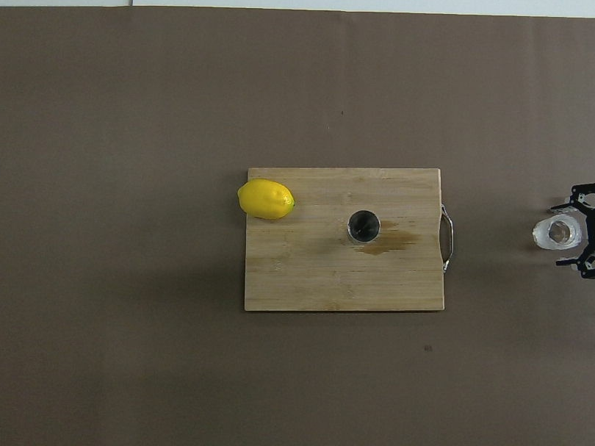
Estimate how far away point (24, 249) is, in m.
0.858
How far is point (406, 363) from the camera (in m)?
0.849
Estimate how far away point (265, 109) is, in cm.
90.4
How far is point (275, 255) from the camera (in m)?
0.852
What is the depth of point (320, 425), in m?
0.827
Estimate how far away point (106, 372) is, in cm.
82.4
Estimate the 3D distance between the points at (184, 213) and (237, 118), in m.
0.192
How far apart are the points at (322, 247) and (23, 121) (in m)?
0.577
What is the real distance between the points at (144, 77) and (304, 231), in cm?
40.2
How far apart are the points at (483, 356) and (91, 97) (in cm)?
82.1
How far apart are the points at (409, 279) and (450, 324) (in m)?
0.106
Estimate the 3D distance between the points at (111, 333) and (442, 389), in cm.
56.2
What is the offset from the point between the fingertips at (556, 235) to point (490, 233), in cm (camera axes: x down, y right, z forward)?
-0.3, -11.3, 0.7
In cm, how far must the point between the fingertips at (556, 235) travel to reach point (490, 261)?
12.4
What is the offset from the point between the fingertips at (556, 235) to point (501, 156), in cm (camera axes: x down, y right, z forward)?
-13.9, -8.8, 2.3
